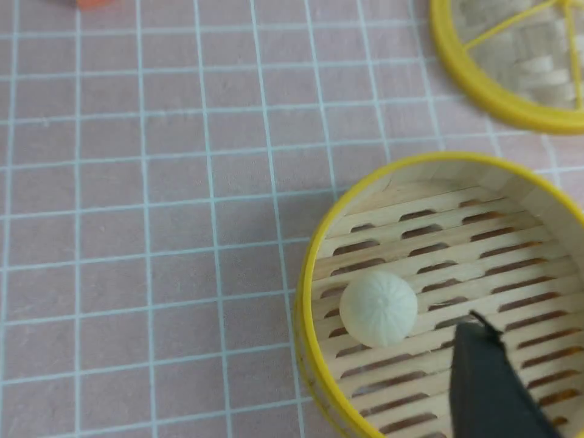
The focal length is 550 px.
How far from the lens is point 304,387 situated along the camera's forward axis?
1.259ft

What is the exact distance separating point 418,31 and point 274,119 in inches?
6.35

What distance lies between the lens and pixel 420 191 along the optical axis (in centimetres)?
41.0

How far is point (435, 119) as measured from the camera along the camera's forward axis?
46.5 cm

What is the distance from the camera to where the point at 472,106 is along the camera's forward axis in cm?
47.2

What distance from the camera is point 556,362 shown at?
1.226 ft

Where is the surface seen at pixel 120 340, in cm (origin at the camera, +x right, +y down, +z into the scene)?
(-11.7, 8.4, 38.8)

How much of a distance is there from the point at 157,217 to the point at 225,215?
0.162 ft

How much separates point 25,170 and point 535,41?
425 millimetres

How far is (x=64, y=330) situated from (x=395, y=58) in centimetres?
34.3

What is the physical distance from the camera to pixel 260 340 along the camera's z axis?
0.393 meters

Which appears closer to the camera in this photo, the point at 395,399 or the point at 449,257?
the point at 395,399

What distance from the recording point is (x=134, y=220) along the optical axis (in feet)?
1.373

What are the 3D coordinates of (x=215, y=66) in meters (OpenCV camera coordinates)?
(-0.063, -0.128, 0.468)

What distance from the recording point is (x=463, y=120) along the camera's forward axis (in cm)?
46.7

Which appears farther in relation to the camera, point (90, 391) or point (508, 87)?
point (508, 87)

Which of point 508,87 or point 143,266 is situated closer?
point 143,266

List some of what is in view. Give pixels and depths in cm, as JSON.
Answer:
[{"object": "basket", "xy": [302, 304], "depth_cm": 33.9}]
